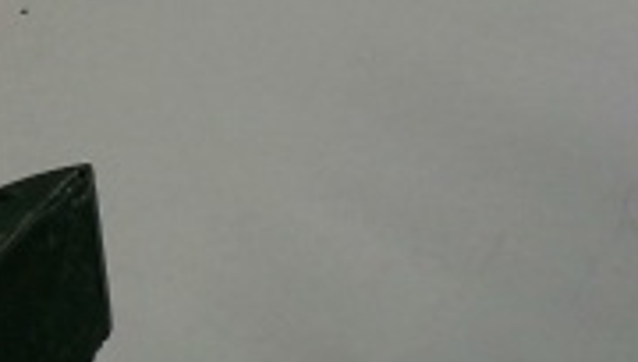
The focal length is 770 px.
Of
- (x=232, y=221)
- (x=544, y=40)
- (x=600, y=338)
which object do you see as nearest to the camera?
(x=600, y=338)

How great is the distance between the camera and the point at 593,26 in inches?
7.57

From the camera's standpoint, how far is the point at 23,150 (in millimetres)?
185

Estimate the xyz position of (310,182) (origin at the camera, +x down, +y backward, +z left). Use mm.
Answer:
(0, -170, 2)

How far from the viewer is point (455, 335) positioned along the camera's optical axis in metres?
0.14

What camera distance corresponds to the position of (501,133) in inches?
6.79

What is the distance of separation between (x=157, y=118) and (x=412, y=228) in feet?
0.23

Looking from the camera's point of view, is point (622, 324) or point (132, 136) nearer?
point (622, 324)

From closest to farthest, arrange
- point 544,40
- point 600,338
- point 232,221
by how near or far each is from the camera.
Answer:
point 600,338, point 232,221, point 544,40

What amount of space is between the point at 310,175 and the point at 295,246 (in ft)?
0.06

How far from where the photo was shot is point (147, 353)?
5.84 inches

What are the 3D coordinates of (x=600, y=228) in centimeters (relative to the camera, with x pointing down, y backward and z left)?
(1.0, -15.4, -5.8)

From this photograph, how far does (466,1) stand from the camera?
8.01 inches

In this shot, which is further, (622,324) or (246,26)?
(246,26)

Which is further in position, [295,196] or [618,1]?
[618,1]

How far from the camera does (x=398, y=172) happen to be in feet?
0.55

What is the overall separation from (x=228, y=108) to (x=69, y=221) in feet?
0.34

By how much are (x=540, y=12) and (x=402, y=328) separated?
99 mm

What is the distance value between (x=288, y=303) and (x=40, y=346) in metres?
0.07

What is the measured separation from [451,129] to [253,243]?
52 millimetres

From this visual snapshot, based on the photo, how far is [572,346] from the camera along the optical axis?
139mm

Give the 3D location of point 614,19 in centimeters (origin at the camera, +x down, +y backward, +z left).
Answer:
(-4.2, -19.3, -7.7)

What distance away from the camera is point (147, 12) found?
0.701ft
